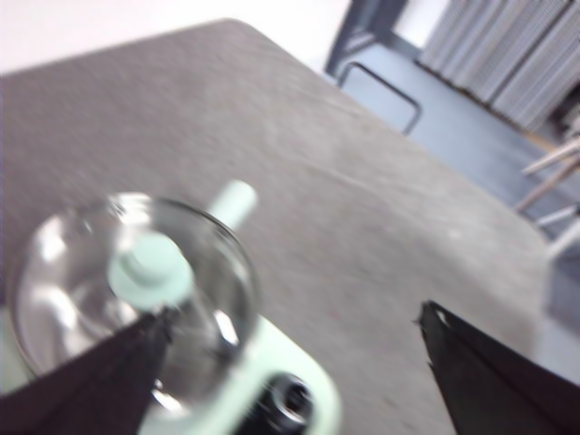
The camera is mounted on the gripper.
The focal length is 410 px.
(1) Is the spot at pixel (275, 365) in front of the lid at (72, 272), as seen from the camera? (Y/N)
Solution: N
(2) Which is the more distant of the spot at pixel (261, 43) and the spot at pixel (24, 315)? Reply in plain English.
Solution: The spot at pixel (261, 43), it's more distant.
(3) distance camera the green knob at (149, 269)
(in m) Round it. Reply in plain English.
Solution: Maybe 0.25 metres.
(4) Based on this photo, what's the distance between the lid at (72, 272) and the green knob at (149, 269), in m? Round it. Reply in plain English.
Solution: It's about 0.07 metres.
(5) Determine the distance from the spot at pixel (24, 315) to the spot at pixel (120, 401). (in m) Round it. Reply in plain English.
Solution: Roughly 0.19 metres in a straight line.
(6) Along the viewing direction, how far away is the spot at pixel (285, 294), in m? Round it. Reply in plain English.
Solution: Depth: 0.49 metres.
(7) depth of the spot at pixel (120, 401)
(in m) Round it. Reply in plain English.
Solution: Somewhere near 0.09 metres.
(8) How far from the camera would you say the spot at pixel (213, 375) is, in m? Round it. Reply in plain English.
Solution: That's 0.27 metres.
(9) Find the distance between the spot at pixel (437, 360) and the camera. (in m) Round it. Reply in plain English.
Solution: Estimated at 0.11 metres.
